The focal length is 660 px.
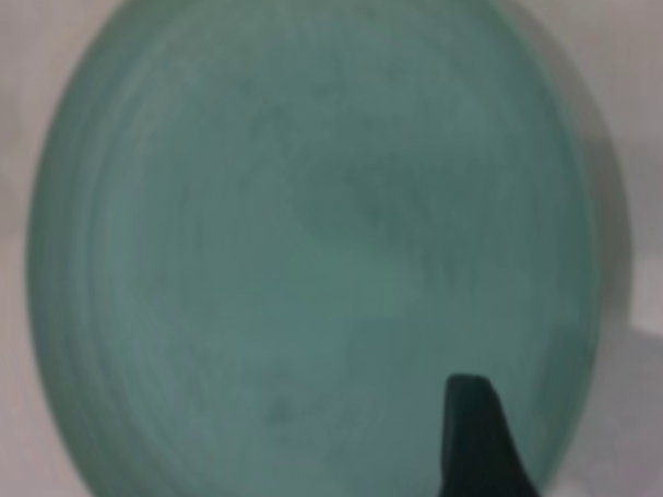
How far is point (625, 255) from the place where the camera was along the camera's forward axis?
0.535 feet

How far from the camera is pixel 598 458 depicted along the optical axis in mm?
161

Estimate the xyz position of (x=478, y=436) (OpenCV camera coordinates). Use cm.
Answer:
(2.2, 2.8, 10.1)

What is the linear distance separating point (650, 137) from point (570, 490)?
8.8 cm

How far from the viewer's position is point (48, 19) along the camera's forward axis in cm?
27.8

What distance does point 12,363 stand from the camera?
28.4 cm

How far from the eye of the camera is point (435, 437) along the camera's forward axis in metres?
0.184

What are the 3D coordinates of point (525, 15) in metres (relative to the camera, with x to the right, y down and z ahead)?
(0.051, -0.061, 0.177)

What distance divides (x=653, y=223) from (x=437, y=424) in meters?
0.076

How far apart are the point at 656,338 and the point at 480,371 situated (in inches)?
1.74

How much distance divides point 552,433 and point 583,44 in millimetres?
99

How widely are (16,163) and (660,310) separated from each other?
253 millimetres

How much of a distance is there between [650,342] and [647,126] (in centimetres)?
5.1

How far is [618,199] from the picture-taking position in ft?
0.538

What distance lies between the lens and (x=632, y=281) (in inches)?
6.30

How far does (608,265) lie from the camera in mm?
165

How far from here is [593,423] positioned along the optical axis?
16.2 centimetres

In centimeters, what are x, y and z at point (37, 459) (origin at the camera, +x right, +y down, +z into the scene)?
(-12.1, 8.7, 27.3)
